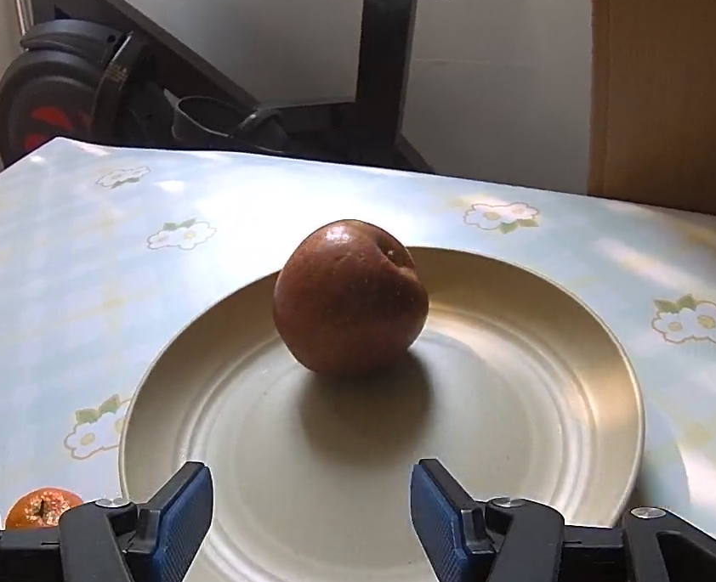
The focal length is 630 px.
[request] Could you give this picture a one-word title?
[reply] Fruit
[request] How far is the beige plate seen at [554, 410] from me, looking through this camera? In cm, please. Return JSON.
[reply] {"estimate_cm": 23.9}
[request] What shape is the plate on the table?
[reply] The plate is round, with a raised rim.
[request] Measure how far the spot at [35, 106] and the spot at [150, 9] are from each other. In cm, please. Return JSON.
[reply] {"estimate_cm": 31.6}
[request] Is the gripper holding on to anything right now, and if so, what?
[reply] Nothing, its jaws are empty
